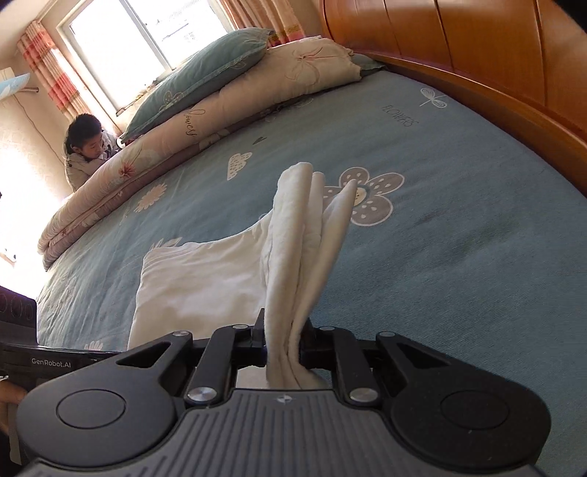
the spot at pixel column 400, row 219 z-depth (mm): 303
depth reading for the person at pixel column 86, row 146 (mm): 1104
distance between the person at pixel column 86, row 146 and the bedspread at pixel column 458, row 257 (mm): 1617
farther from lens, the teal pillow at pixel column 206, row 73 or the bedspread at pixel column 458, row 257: teal pillow
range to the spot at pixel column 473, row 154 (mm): 307
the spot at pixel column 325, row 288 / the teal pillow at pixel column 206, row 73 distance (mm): 872
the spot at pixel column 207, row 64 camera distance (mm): 757
